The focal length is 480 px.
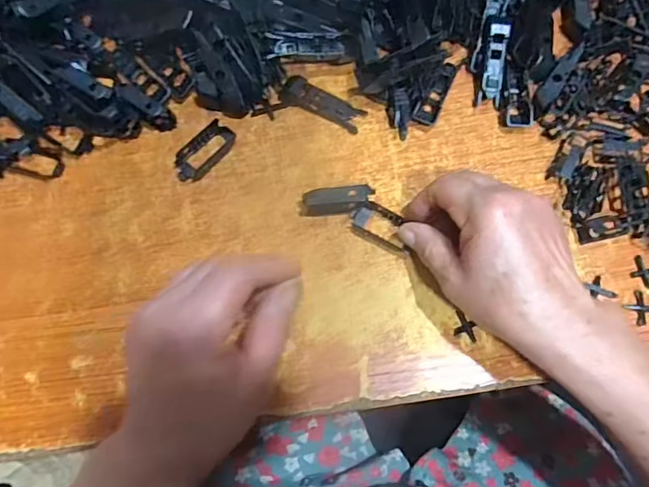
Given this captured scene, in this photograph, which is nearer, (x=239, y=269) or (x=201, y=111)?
(x=239, y=269)

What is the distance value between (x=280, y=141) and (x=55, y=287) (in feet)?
0.62

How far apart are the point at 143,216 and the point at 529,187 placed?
0.28 m

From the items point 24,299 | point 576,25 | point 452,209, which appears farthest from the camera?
point 576,25

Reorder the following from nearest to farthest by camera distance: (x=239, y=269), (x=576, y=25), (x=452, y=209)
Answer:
(x=239, y=269) < (x=452, y=209) < (x=576, y=25)

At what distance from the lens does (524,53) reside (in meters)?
0.36

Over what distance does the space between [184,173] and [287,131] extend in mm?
83

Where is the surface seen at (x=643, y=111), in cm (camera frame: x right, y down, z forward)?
(24.4, -10.0, 35.8)

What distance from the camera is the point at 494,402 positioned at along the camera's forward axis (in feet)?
1.33

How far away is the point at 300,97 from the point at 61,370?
0.827 ft

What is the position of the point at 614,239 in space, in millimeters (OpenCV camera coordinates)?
(207, -3, 334)

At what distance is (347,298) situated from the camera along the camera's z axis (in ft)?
1.08

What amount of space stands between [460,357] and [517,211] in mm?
108

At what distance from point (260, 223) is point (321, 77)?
13.1cm

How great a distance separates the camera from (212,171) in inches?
14.26

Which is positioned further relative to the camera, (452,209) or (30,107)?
(30,107)

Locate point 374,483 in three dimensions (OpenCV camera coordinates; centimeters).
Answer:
(3.8, 18.3, 36.5)

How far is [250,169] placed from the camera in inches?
14.28

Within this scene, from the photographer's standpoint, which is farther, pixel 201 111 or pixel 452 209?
pixel 201 111

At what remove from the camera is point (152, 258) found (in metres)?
0.34

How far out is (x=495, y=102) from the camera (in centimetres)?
36.9

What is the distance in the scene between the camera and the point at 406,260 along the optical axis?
0.34m

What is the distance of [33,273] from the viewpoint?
0.34 m
